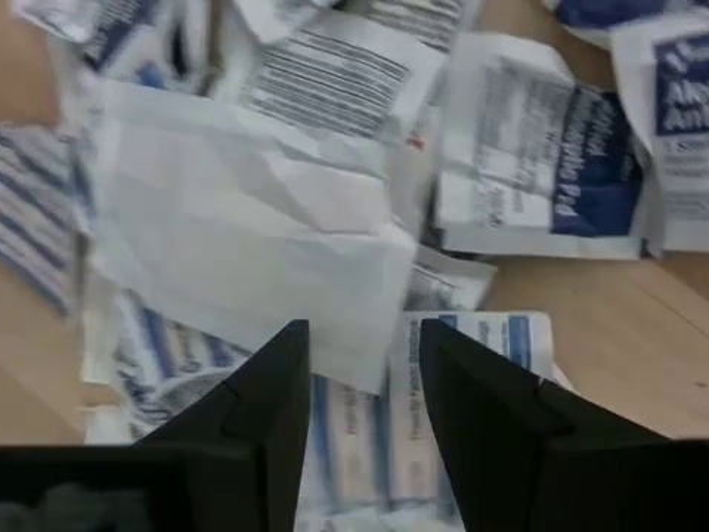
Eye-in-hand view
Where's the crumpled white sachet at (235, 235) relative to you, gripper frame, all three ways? 3.5 cm left, then 1.9 cm up, then 2.4 cm forward
